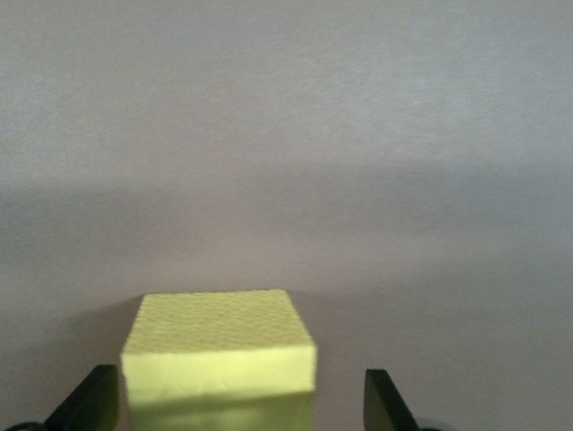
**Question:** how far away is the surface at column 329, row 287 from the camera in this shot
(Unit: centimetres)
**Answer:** 19.0 centimeters

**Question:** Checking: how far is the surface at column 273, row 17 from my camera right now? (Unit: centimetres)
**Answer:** 17.0 centimeters

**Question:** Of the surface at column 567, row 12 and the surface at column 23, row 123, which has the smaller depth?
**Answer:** the surface at column 23, row 123

